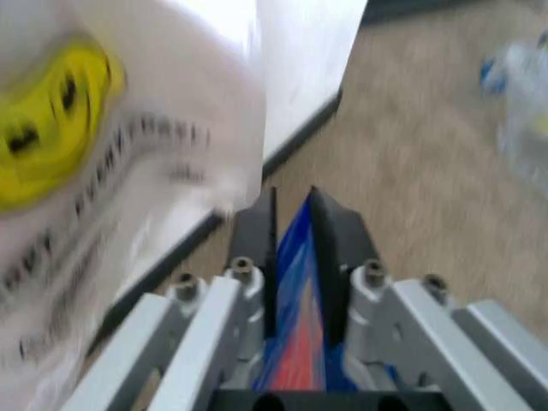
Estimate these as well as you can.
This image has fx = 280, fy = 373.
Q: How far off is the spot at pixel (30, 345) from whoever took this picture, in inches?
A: 9
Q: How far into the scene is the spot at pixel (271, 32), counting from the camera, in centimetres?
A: 35
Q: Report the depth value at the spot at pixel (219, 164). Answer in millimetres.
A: 297
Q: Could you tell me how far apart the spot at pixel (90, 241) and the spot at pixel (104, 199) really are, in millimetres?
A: 34
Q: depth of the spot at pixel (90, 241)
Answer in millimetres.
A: 254
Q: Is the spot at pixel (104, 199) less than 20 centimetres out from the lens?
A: No.
